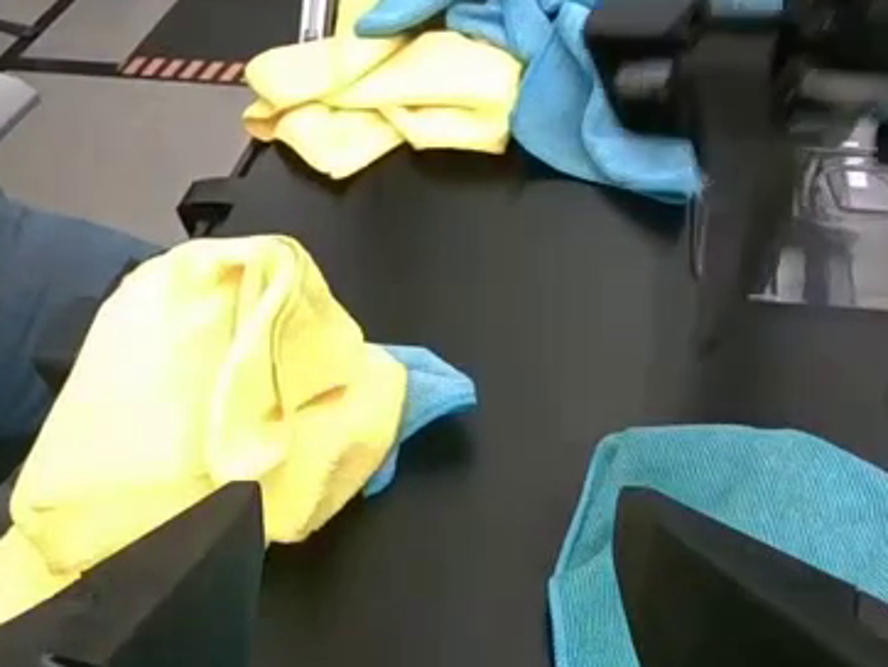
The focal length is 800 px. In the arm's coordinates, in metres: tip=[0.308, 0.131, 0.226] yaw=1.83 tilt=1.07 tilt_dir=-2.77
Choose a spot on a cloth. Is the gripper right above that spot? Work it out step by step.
Cloth: at (773, 481)
Spot straight below the gripper: below the image
Gap right in the image: about 0.117 m
Gap up in the image: about 0.117 m
Image right, in the arm's axes = (cos(yaw), sin(yaw)) = (cos(1.83), sin(1.83)) = (-0.256, 0.967)
Image up, in the arm's axes = (-sin(yaw), cos(yaw)) = (-0.967, -0.256)
Move = gap right * image right + gap up * image up = 0.117 * (-0.256, 0.967) + 0.117 * (-0.967, -0.256) = (-0.143, 0.083) m
New position = tip + move = (0.308, 0.131) + (-0.143, 0.083) = (0.165, 0.214) m
Distance to move = sqrt((-0.143)^2 + 0.083^2) = 0.165 m
Lined up (within 0.02 m)? 0.165 >= 0.02, so no
